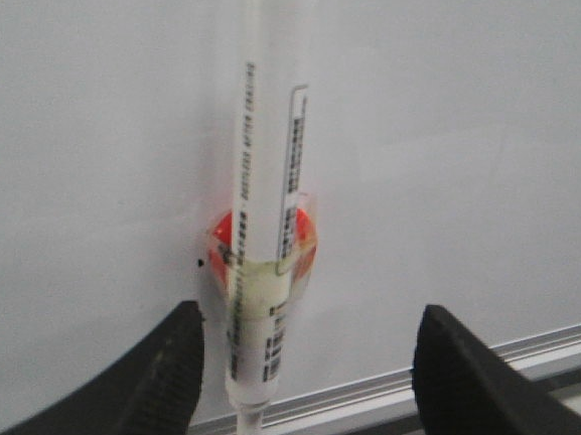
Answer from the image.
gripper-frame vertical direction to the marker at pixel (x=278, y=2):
up
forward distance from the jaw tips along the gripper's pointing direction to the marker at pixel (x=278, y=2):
1.0 cm
